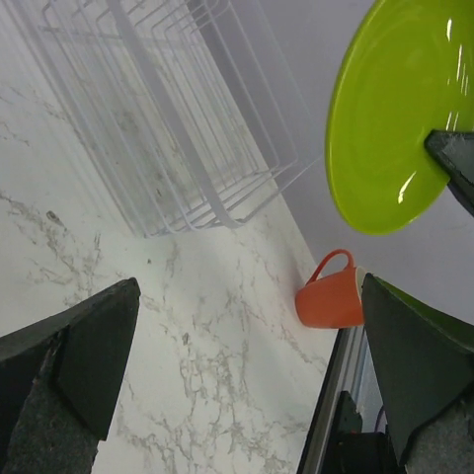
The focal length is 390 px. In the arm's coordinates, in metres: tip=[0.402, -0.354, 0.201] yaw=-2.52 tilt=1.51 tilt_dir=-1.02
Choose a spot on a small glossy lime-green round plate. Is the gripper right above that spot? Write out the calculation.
Small glossy lime-green round plate: pixel (415, 69)
Spot straight below the gripper: (21, 370)
Error right in the image ≈ 0.066 m
Error up in the image ≈ 0.151 m
Image right, in the arm's axes = (cos(yaw), sin(yaw)) = (cos(-2.52), sin(-2.52)) = (-0.813, -0.582)
Image up, in the arm's axes = (-sin(yaw), cos(yaw)) = (0.582, -0.813)
Move = error right × image right + error up × image up = 0.066 × (-0.813, -0.582) + 0.151 × (0.582, -0.813) = (0.034, -0.161) m
New position = tip + move = (0.402, -0.354) + (0.034, -0.161) = (0.436, -0.515) m
Distance to move = √(0.034² + (-0.161)²) = 0.165 m
Lined up (within 0.02 m)? 0.165 ≥ 0.02, so no
